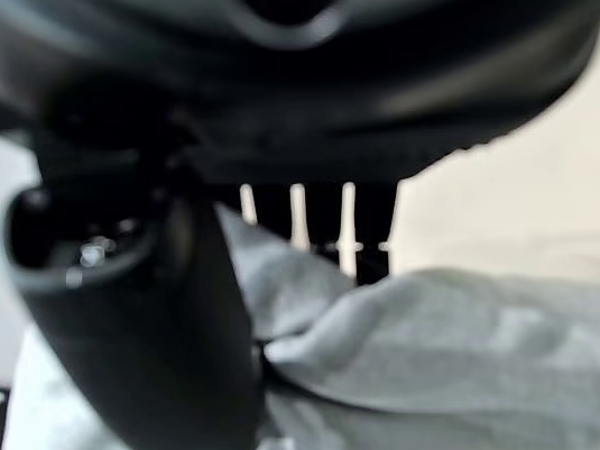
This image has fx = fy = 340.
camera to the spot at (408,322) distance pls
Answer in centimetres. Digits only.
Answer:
11.6
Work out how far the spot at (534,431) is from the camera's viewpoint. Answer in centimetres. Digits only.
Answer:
11.1
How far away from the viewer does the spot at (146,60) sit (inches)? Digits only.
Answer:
1.7
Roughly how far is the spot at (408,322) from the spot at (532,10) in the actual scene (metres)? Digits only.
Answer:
0.095
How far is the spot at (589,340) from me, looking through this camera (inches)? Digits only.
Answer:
4.8
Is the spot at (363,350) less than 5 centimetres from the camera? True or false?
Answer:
False
